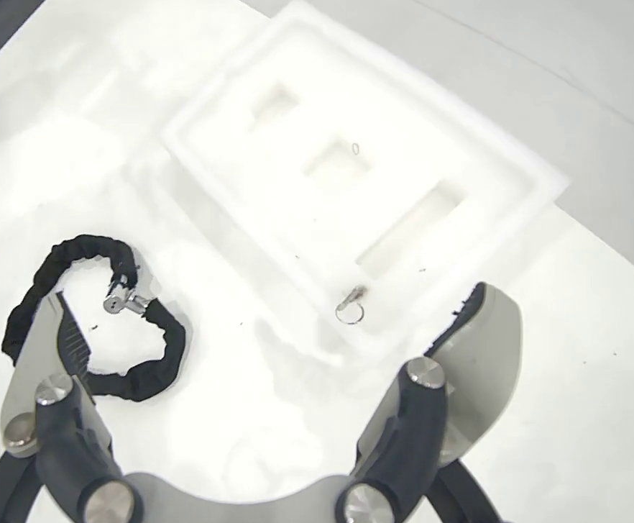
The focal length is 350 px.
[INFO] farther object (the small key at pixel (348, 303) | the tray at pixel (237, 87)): the tray
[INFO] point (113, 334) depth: 32.5cm
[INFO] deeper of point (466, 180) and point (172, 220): point (172, 220)
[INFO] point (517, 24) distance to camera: 106.9cm
